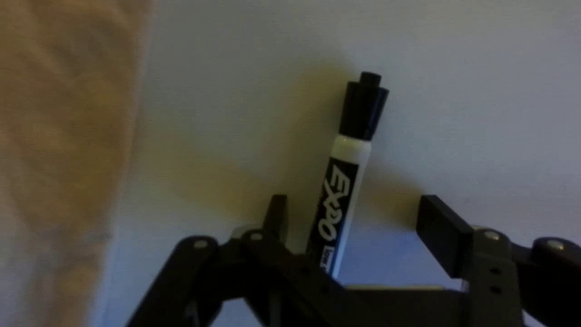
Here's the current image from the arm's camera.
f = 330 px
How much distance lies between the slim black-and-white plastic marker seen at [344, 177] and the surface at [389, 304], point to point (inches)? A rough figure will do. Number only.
3

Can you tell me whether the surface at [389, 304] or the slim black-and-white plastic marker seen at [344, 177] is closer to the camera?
surface at [389, 304]

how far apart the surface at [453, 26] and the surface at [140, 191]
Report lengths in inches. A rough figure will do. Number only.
6

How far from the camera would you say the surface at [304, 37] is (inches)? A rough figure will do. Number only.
6

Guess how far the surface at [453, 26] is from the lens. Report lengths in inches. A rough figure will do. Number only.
6

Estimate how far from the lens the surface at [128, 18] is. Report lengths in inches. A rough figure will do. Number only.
6

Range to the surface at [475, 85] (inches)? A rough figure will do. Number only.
6

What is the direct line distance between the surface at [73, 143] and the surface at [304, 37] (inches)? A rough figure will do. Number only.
5

